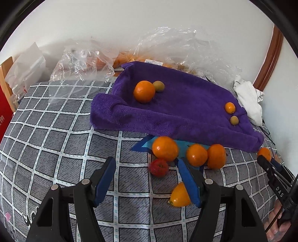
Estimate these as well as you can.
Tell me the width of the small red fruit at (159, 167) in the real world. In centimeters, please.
2.3
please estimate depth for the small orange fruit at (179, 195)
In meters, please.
0.106
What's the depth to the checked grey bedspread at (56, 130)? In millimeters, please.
143
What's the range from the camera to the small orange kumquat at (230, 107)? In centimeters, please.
25.3
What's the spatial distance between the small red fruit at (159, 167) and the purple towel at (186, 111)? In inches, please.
5.5
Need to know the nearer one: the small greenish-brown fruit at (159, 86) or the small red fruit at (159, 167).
small red fruit
